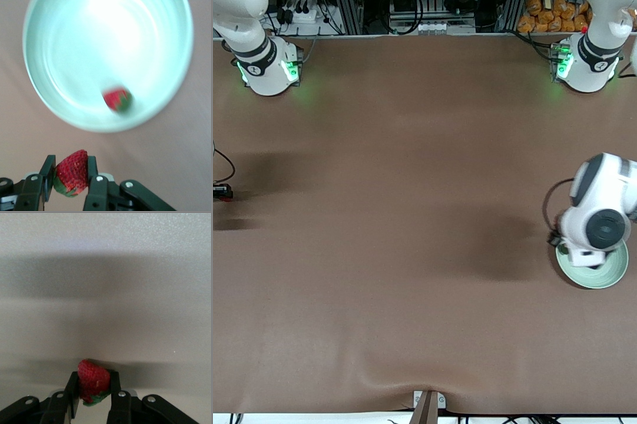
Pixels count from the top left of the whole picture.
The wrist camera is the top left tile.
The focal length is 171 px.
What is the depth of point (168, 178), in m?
0.23
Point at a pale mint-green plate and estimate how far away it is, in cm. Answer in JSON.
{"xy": [71, 66], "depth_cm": 23.3}
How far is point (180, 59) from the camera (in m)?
0.17
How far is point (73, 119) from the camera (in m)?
0.23
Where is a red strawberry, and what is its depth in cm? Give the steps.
Location: (71, 172)
Opposite edges: (70, 155), (70, 197)
Apparent size = 197 - 155 = 42 px
Real size ~ 3.4 cm
Distance = focal length * real size / apparent size = 171 * 3.4 / 42 = 13.8 cm
